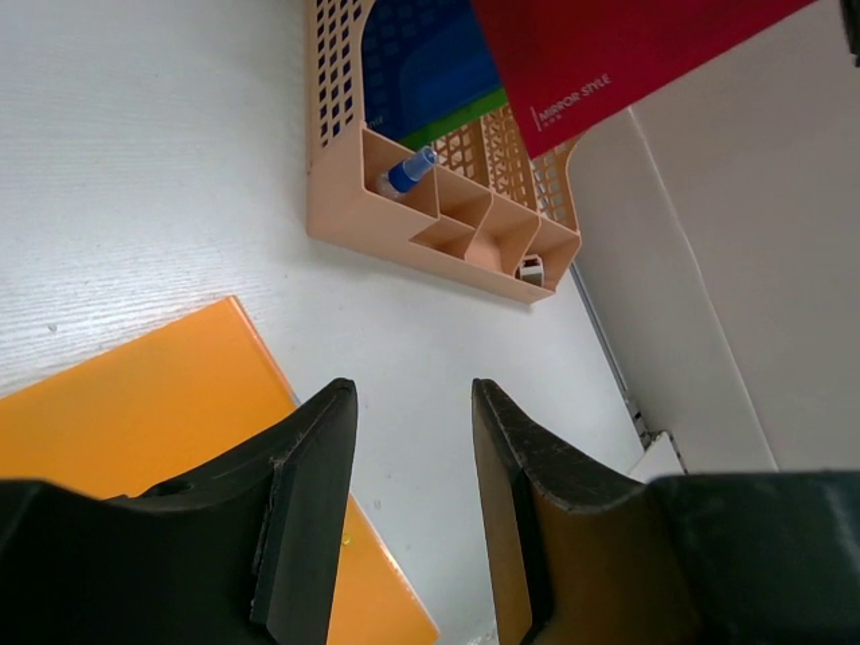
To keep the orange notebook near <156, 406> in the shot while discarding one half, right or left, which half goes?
right
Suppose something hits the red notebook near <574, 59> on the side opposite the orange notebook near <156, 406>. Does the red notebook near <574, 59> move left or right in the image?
left
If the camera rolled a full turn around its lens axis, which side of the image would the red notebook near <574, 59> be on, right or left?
right
